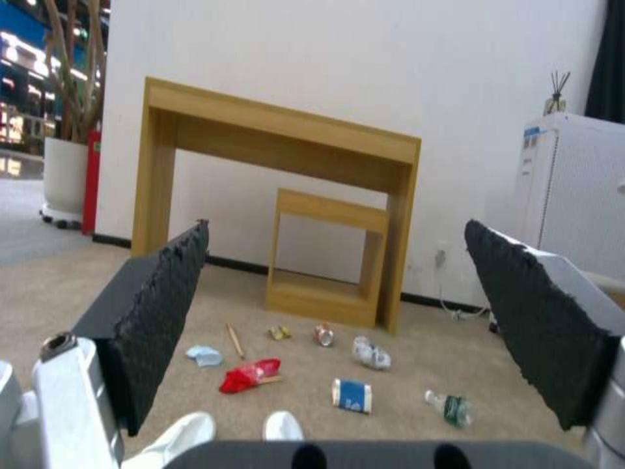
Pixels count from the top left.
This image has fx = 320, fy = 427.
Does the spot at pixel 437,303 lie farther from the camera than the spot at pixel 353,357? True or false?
true

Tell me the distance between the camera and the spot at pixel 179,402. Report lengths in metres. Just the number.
0.85

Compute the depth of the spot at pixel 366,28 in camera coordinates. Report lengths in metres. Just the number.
2.04

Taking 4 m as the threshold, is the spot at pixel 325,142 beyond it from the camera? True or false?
false

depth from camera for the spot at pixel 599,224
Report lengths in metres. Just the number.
1.64

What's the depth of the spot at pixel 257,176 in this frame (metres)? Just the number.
2.12

